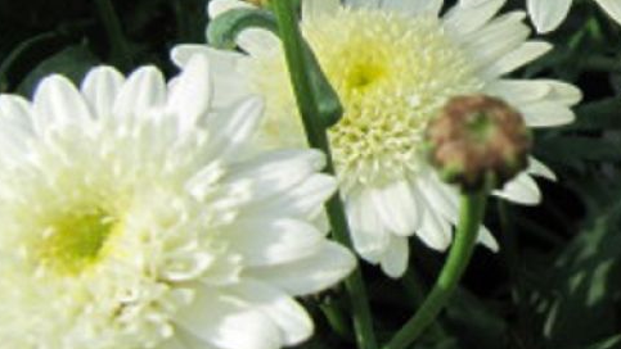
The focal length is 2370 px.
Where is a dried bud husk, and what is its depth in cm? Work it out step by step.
Pixel: (478, 141)
Opposite edges: (426, 132), (530, 150)
Size in the image = √((530 - 426)² + (150 - 132)²) = 106 px
Actual size ≈ 1.2 cm
Depth = focal length × actual size / size in the image = 2370 × 1.2 / 106 = 26.8 cm
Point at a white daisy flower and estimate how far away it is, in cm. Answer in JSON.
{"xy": [93, 284], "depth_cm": 26.2}
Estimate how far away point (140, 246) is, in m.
0.26
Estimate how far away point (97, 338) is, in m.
0.26
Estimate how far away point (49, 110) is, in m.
0.28
